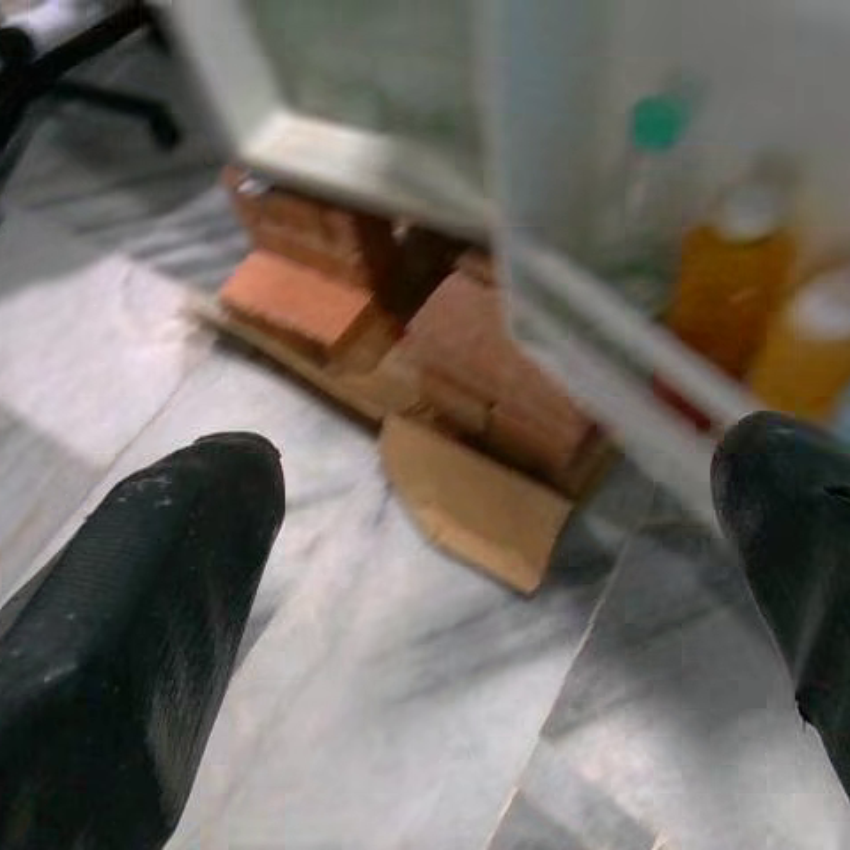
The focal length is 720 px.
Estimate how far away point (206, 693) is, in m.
0.07
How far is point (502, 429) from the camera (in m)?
0.74
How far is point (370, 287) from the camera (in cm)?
88.3
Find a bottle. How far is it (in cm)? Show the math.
Pixel: (741, 252)
Edges: (695, 350), (782, 169)
Apparent size = √((782 − 695)² + (350 − 169)²) = 201 px
Real size ≈ 11.4 cm
Distance from the camera = focal length × real size ÷ apparent size = 720 × 11.4 ÷ 201 = 40.8 cm
